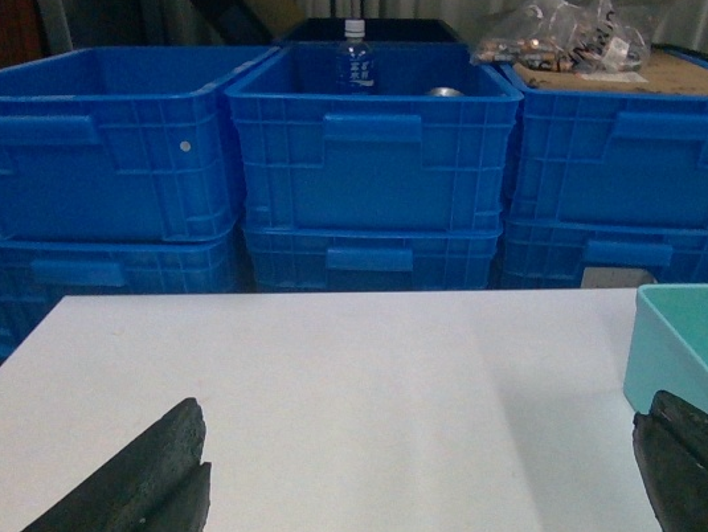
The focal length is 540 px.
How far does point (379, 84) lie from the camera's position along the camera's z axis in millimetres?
944

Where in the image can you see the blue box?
(686,339)

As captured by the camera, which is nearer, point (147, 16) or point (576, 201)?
point (576, 201)

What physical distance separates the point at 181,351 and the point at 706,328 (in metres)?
0.473

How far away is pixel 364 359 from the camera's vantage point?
50.9 centimetres

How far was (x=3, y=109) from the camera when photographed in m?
0.545

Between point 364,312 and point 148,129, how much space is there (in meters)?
0.286

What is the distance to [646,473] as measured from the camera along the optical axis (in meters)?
0.095

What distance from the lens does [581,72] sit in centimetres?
75.1

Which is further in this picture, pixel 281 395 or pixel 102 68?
pixel 102 68

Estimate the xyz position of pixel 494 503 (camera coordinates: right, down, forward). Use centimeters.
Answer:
(9.7, 16.5, 36.0)

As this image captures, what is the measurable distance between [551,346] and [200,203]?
393mm

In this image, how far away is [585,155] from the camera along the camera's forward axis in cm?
61.5

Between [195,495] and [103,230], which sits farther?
[103,230]

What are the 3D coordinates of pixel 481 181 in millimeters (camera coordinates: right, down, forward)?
(144, -95, 606)

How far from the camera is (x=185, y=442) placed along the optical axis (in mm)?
91

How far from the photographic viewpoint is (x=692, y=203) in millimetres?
627

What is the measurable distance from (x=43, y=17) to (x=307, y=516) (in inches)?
34.59
